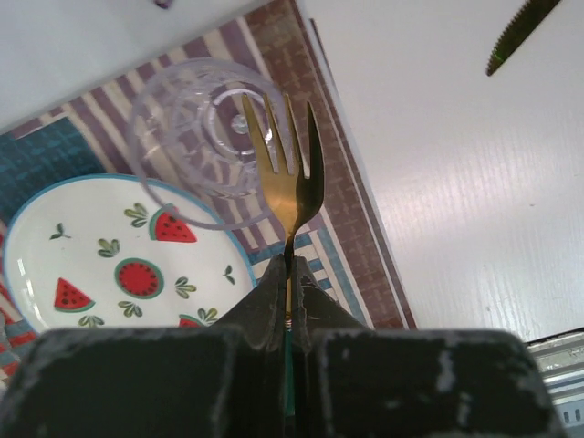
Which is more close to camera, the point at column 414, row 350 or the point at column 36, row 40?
the point at column 414, row 350
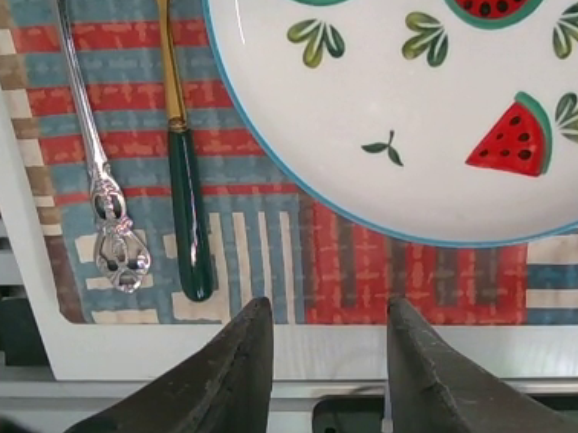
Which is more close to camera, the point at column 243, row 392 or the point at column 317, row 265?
the point at column 243, row 392
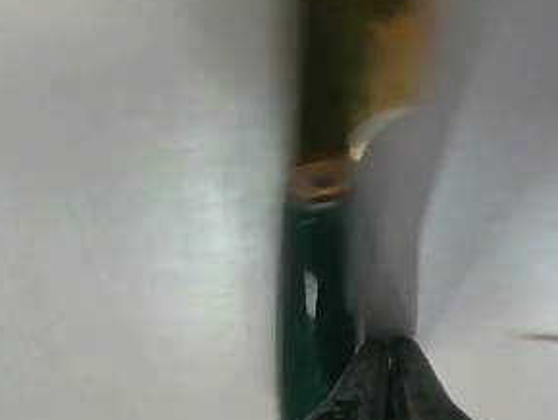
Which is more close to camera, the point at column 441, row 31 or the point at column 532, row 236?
the point at column 441, row 31
